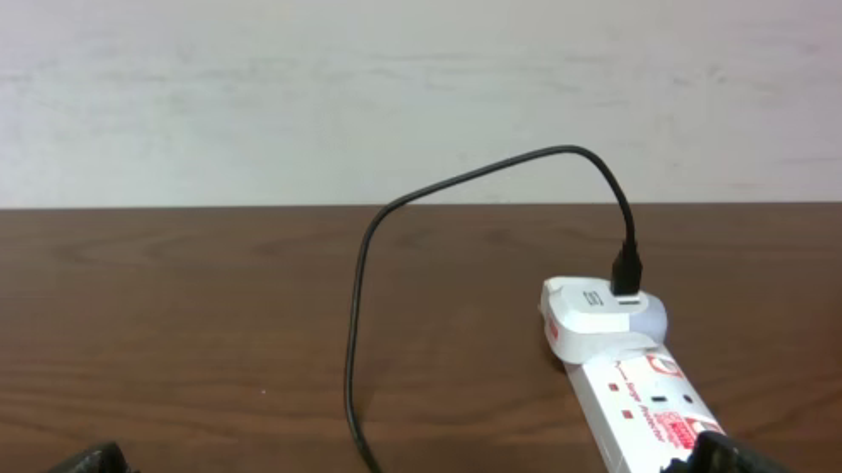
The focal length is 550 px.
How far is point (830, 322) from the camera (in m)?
0.417
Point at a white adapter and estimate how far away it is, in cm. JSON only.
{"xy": [648, 417], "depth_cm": 29.5}
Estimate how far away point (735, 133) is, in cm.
57.7
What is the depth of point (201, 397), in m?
0.350
